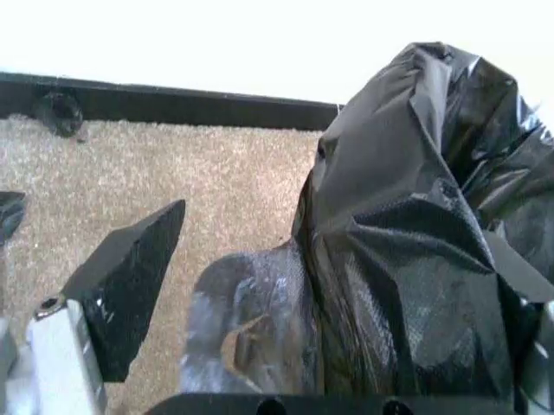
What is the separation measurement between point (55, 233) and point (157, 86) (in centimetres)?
19.9

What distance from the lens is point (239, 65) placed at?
0.434 meters

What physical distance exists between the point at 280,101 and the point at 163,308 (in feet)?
1.074

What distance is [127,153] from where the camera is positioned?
0.403 m

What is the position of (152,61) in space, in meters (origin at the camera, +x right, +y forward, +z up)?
(-0.170, 0.385, 0.155)

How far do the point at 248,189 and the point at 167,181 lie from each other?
0.126 m

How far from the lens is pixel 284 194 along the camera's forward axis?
1.588 ft

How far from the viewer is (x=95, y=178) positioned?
1.212 ft

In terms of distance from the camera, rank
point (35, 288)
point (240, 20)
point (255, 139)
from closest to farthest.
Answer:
point (35, 288), point (240, 20), point (255, 139)

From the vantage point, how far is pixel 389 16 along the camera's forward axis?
470mm

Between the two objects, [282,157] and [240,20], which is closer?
[240,20]

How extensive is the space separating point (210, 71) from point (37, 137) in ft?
0.784

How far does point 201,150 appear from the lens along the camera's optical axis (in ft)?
1.488

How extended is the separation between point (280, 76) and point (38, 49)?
0.328 metres

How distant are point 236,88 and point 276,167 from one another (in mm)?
122

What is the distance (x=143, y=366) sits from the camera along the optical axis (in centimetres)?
30.0

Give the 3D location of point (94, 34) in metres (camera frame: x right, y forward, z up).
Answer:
(-0.221, 0.338, 0.162)

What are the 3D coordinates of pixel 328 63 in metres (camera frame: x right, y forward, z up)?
(0.094, 0.493, 0.195)

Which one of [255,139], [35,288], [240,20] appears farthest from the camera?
[255,139]

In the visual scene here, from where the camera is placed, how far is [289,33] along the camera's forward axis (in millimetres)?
428

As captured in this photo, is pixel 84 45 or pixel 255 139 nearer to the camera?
pixel 84 45

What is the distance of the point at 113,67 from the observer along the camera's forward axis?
37.2 centimetres

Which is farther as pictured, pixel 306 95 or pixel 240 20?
pixel 306 95
